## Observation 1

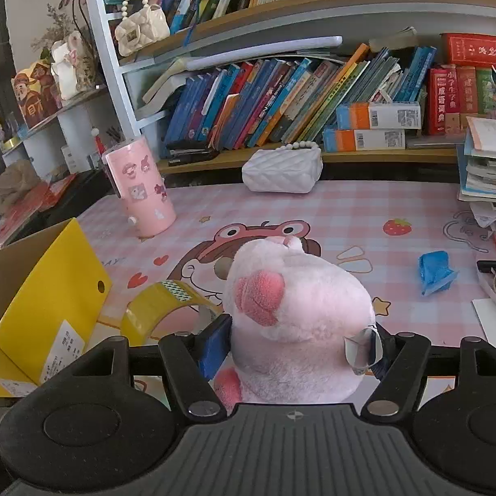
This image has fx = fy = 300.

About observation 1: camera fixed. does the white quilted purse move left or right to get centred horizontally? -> right
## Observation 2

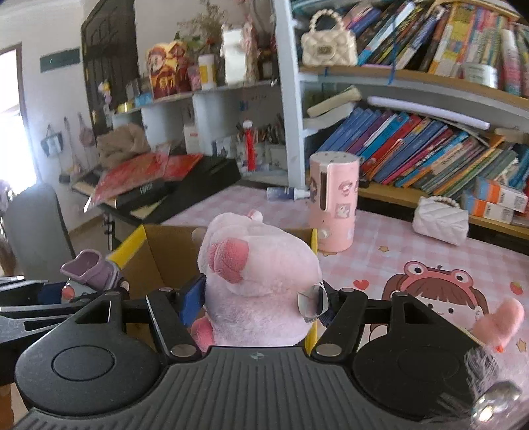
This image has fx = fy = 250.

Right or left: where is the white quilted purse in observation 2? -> right
